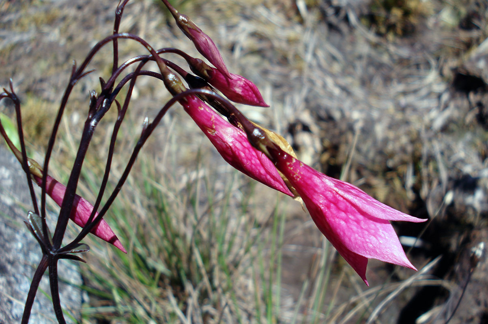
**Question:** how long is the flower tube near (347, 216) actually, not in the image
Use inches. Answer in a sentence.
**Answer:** Along its longest axis, the flower tube near (347, 216) measures 1.6 in.

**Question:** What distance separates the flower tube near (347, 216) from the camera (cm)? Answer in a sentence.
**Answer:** Looking through the camera, the flower tube near (347, 216) is about 8.8 cm away.

